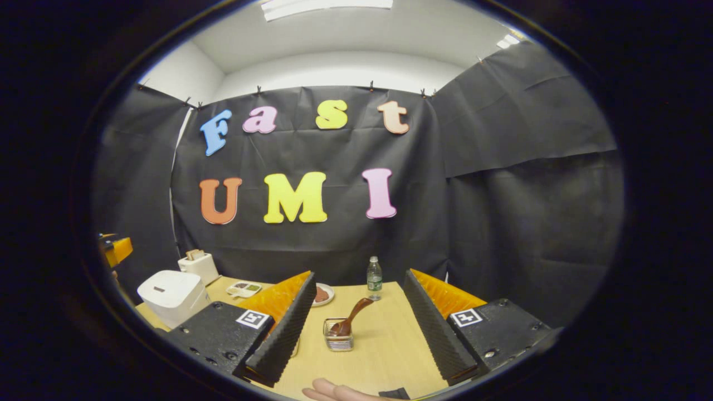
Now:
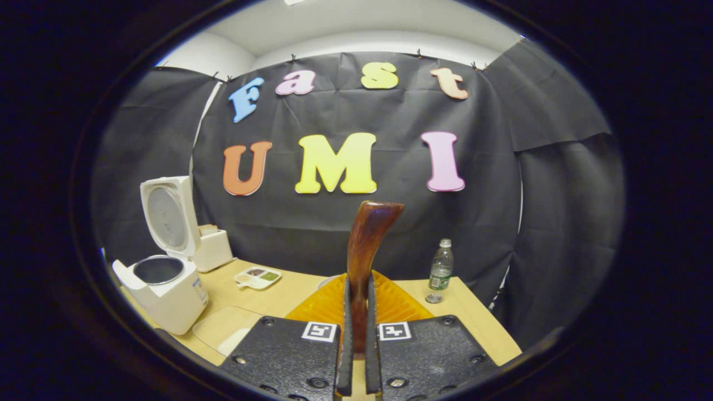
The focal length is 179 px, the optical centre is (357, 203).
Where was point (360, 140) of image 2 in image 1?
[313, 178]
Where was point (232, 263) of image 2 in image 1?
[220, 280]
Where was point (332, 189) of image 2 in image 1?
[293, 219]
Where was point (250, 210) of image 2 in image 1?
[228, 236]
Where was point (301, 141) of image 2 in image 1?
[265, 179]
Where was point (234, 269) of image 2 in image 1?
[224, 284]
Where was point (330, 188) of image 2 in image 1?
[291, 219]
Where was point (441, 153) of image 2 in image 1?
[377, 187]
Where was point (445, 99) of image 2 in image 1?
[387, 135]
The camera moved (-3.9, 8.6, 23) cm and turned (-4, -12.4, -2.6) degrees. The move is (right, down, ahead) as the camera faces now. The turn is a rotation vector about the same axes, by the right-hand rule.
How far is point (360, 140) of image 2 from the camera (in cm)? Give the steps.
In image 1: (313, 178)
Lens distortion: too large to triangulate
Estimated depth ≈ 76.3 cm
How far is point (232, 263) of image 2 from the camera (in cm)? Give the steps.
In image 1: (220, 280)
Lens distortion: too large to triangulate
Estimated depth ≈ 64.6 cm
